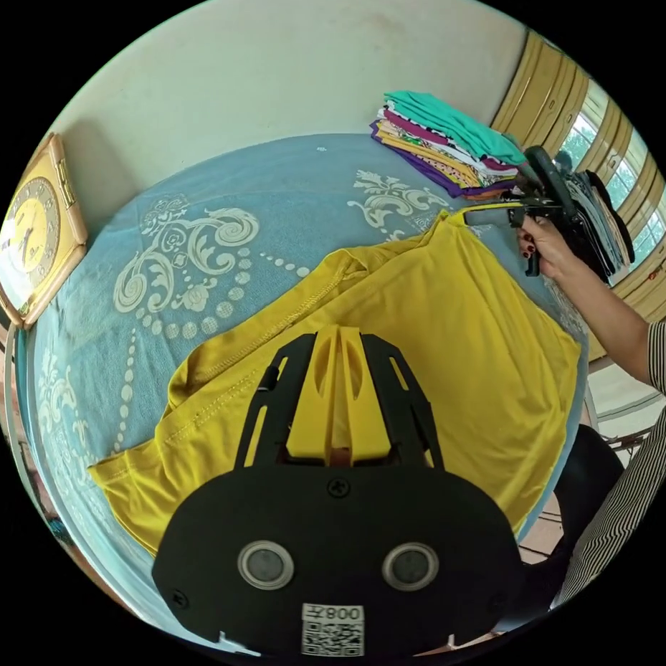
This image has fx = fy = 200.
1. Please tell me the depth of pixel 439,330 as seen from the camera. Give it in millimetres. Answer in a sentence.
The depth of pixel 439,330 is 221 mm.
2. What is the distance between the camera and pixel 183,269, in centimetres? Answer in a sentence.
Pixel 183,269 is at a depth of 22.6 cm.
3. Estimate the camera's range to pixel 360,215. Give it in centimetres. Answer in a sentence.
Pixel 360,215 appears at a camera distance of 29.9 cm.
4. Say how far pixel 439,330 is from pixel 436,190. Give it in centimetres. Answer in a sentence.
The Euclidean distance from pixel 439,330 to pixel 436,190 measures 41.9 cm.
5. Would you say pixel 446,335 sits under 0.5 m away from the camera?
yes
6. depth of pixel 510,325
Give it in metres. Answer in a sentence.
The camera is separated from pixel 510,325 by 0.231 m.
